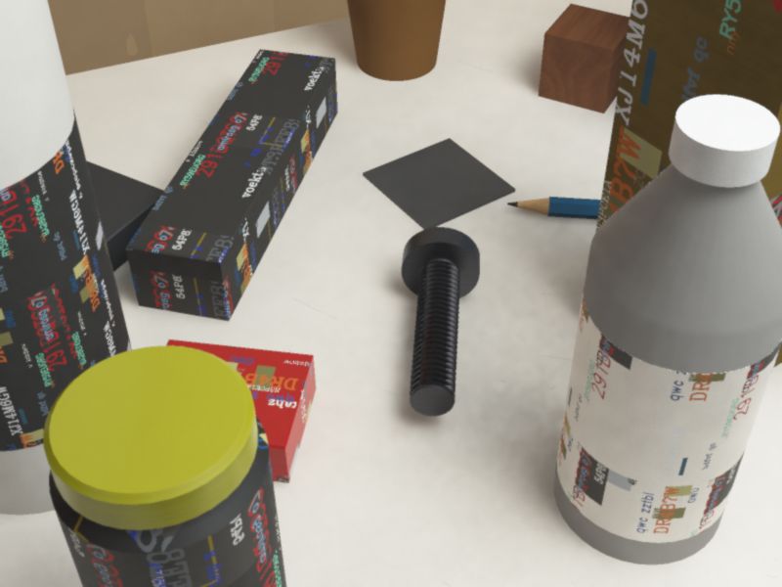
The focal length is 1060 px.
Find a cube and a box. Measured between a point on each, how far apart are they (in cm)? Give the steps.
Cube: at (584, 58), depth ≈ 63.0 cm
Box: at (234, 187), depth ≈ 52.8 cm
Gap across the image ≈ 21.2 cm
Depth gap = 63.0 − 52.8 = 10.2 cm
Straight-line distance = √(gap across the image² + depth gap²) = √(21.2² + 10.2²) = 23.5 cm
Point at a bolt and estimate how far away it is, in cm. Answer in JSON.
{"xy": [439, 287], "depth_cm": 48.9}
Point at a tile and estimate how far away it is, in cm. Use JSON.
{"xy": [438, 183], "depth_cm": 59.1}
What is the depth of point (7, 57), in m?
0.31
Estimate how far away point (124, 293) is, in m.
0.53
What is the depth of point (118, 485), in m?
0.27
